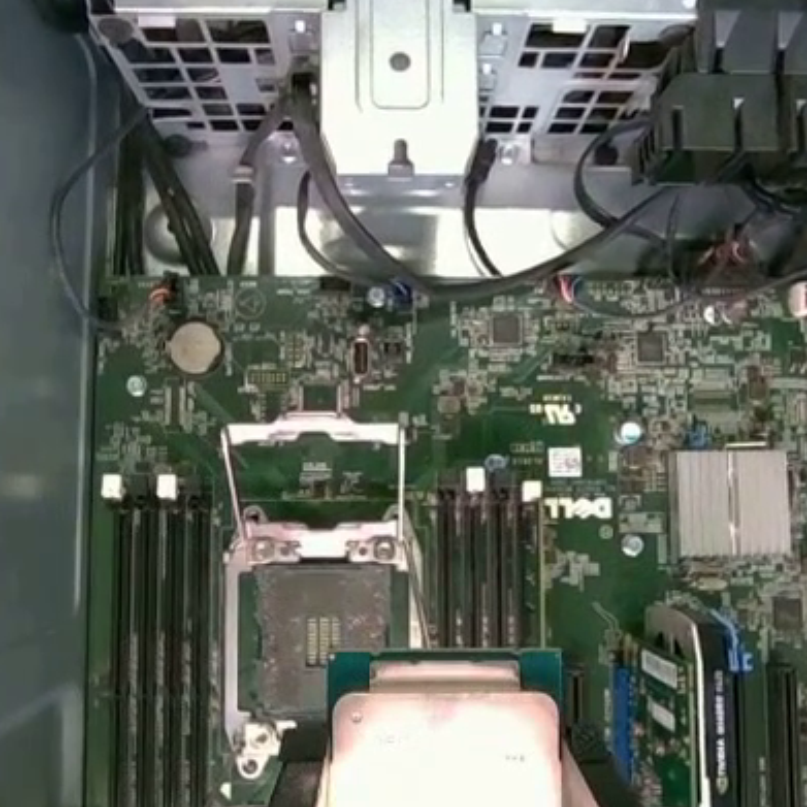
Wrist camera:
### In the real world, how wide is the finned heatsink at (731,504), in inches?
1.8 inches

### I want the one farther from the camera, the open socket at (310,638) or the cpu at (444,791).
the open socket

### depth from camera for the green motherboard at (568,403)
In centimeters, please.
32.6 centimeters

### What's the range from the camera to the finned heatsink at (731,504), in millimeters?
315 millimeters

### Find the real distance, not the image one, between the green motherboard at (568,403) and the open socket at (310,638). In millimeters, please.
136 millimeters

